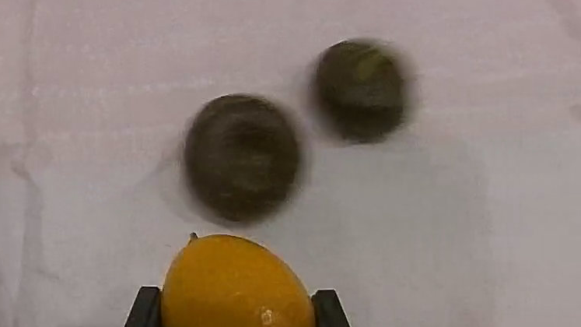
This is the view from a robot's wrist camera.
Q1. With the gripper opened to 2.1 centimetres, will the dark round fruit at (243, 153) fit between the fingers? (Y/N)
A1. N

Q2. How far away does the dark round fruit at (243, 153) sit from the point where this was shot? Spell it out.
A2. Fifteen centimetres

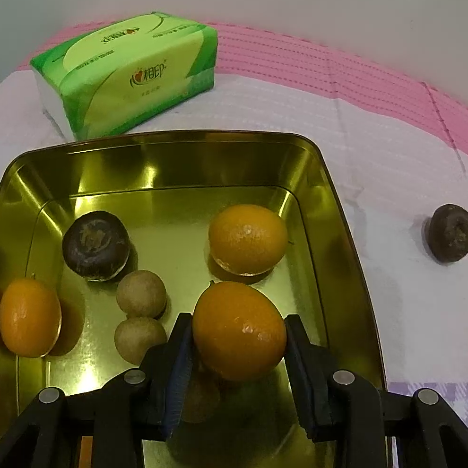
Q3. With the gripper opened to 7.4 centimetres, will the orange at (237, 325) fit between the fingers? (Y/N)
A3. Y

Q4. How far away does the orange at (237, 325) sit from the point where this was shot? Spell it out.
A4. Ten centimetres

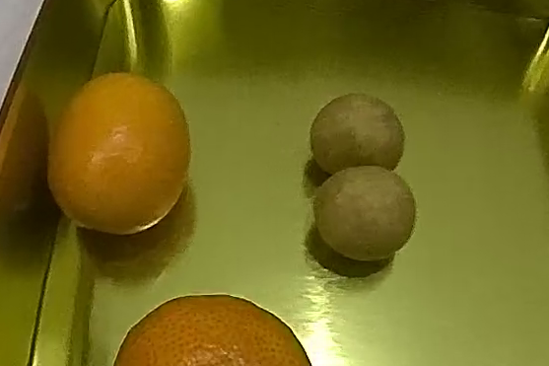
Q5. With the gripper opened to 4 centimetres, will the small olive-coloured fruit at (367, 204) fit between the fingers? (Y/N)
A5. Y

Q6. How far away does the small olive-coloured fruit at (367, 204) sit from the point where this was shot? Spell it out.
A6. Fourteen centimetres

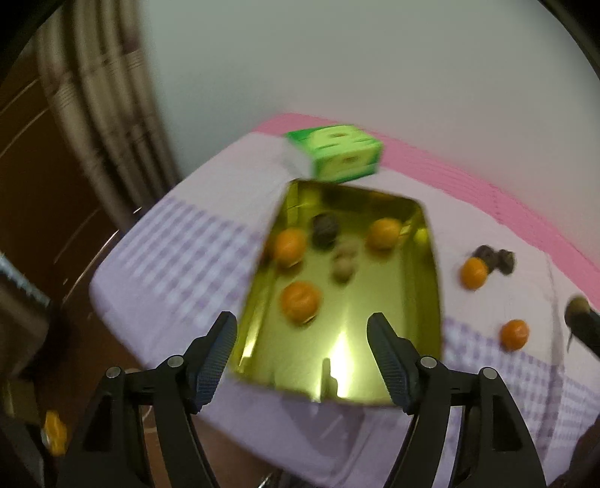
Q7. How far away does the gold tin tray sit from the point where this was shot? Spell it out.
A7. Twenty centimetres

